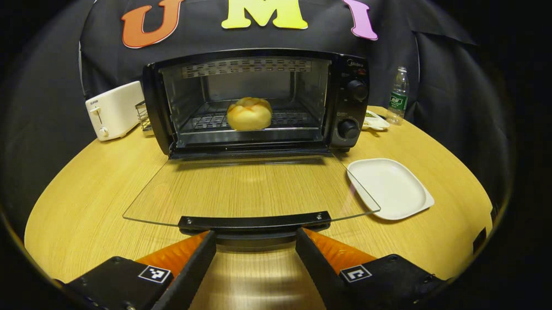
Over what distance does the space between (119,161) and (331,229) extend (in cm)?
43.2

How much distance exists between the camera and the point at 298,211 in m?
0.203

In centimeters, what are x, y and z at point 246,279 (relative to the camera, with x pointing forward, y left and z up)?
(12.6, 2.4, -13.5)

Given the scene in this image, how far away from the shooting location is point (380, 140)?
37.0 centimetres

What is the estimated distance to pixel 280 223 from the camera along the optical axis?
147 mm

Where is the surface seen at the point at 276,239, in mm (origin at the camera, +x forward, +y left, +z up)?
(142, -2, -86)

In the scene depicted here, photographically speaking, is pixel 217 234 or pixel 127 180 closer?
pixel 217 234

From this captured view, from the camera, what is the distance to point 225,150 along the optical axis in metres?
0.276

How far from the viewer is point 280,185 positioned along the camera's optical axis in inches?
9.61

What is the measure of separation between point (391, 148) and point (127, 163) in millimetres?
578

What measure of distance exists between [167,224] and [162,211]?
0.108 ft

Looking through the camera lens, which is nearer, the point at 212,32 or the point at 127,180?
the point at 127,180

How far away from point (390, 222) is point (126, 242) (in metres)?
0.342

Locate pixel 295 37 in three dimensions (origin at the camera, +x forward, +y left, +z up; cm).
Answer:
(52.2, -8.7, 50.2)

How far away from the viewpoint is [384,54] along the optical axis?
58.7 centimetres

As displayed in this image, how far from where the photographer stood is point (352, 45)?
56.0cm

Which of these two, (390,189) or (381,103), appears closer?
(390,189)

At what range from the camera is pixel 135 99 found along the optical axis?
1.331 ft

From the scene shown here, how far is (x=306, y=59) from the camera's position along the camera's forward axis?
206mm

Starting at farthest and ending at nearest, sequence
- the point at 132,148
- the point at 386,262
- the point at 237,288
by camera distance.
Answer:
1. the point at 132,148
2. the point at 237,288
3. the point at 386,262

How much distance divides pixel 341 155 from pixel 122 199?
0.393 meters

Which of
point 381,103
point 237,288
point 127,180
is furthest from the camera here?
point 381,103

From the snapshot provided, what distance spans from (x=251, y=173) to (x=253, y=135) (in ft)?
0.227
